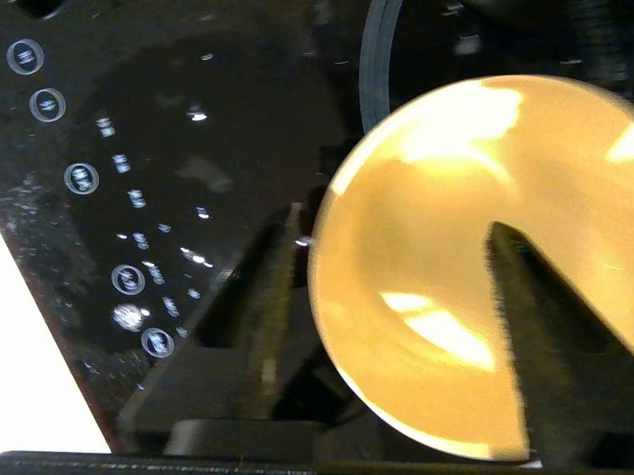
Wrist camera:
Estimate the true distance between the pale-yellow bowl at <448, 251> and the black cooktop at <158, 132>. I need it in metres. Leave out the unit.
0.127
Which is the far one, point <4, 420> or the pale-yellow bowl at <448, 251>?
point <4, 420>
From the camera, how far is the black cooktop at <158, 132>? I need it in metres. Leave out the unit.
0.181
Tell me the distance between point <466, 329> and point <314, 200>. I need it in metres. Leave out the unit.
0.083
